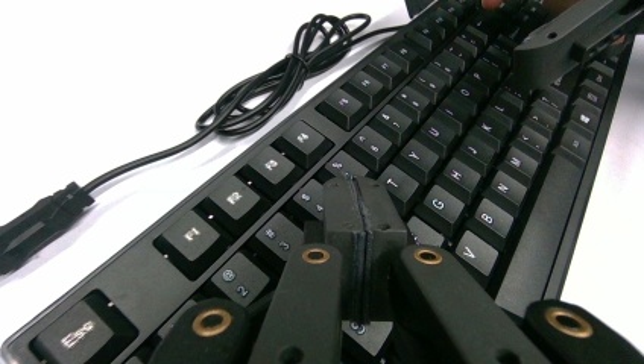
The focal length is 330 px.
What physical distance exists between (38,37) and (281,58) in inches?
5.07

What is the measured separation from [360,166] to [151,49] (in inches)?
5.45

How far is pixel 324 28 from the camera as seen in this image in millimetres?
206

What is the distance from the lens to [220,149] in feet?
0.496

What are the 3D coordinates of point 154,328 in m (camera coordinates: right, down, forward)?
(-0.047, 0.042, 0.092)

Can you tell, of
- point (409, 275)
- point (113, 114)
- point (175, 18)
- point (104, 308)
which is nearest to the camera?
point (409, 275)

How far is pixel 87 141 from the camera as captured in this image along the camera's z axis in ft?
0.469

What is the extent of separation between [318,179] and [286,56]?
0.085 metres

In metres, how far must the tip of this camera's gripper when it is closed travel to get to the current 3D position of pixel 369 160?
0.030

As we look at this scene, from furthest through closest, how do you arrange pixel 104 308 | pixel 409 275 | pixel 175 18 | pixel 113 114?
pixel 175 18
pixel 113 114
pixel 104 308
pixel 409 275

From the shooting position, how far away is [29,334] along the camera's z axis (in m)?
0.087

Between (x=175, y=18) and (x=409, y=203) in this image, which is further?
(x=175, y=18)

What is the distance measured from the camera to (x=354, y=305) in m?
0.079

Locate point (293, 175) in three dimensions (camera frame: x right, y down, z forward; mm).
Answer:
(-10, -2, 126)

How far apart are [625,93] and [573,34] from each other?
6.33 inches

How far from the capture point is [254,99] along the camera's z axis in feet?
0.559

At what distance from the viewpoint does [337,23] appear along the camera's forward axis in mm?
207

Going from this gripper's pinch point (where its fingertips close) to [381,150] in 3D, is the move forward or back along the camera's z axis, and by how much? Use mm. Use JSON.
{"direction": "forward", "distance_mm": 25}

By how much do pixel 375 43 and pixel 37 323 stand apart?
213 mm

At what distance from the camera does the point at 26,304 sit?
106 millimetres

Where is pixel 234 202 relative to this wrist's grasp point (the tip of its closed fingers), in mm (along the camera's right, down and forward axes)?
(-40, 1, 2)

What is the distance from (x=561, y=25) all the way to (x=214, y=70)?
6.26 inches

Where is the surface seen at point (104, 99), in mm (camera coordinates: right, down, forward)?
(-104, -40, 157)

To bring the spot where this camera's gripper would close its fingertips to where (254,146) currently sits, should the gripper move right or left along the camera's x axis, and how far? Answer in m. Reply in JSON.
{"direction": "left", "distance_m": 0.037}

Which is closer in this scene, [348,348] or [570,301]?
[348,348]

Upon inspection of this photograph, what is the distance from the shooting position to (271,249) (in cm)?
10.8

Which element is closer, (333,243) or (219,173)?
(333,243)
